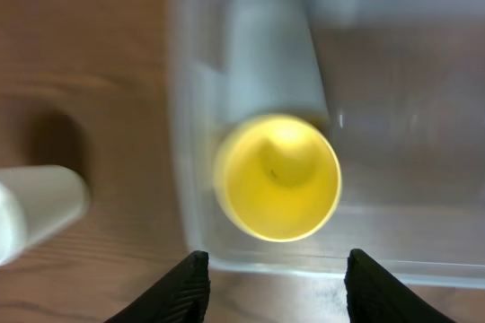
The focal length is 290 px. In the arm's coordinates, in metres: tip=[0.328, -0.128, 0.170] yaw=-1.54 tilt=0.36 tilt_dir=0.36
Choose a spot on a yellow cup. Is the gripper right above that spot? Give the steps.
Yellow cup: pixel (277, 169)
Going straight down, the gripper lands at: (292, 176)
Offset right in the picture: about -0.012 m
Offset up in the picture: about 0.009 m
Picture right, in the arm's axes = (cos(yaw), sin(yaw)) = (cos(-1.54), sin(-1.54)) = (0.031, -1.000)
Picture up, in the arm's axes = (-sin(yaw), cos(yaw)) = (1.000, 0.031)
Move = offset right * picture right + offset up * picture up = -0.012 * (0.031, -1.000) + 0.009 * (1.000, 0.031) = (0.009, 0.012) m
Target = tip + move = (0.328, -0.128) + (0.009, 0.012) = (0.337, -0.116) m
Distance to move = sqrt(0.009^2 + 0.012^2) = 0.015 m
Lined up (within 0.02 m)? 0.015 < 0.02, so yes
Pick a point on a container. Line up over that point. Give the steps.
Container: pixel (439, 71)
Going straight down, the gripper lands at: (292, 176)
Offset right in the picture: about 0.122 m
Offset up in the picture: about 0.094 m
Picture right, in the arm's axes = (cos(yaw), sin(yaw)) = (cos(-1.54), sin(-1.54)) = (0.031, -1.000)
Picture up, in the arm's axes = (-sin(yaw), cos(yaw)) = (1.000, 0.031)
Move = offset right * picture right + offset up * picture up = 0.122 * (0.031, -1.000) + 0.094 * (1.000, 0.031) = (0.098, -0.119) m
Target = tip + move = (0.328, -0.128) + (0.098, -0.119) = (0.426, -0.247) m
Distance to move = sqrt(0.098^2 + (-0.119)^2) = 0.154 m
Lined up before moving (within 0.02 m)? 0.154 >= 0.02, so no
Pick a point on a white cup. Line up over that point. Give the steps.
White cup: pixel (36, 196)
Going straight down, the gripper lands at: (292, 176)
Offset right in the picture: about -0.209 m
Offset up in the picture: about -0.014 m
Picture right, in the arm's axes = (cos(yaw), sin(yaw)) = (cos(-1.54), sin(-1.54)) = (0.031, -1.000)
Picture up, in the arm's axes = (-sin(yaw), cos(yaw)) = (1.000, 0.031)
Move = offset right * picture right + offset up * picture up = -0.209 * (0.031, -1.000) + (-0.014) * (1.000, 0.031) = (-0.020, 0.209) m
Target = tip + move = (0.328, -0.128) + (-0.020, 0.209) = (0.308, 0.081) m
Distance to move = sqrt((-0.020)^2 + 0.209^2) = 0.210 m
Lined up before moving (within 0.02 m)? 0.210 >= 0.02, so no
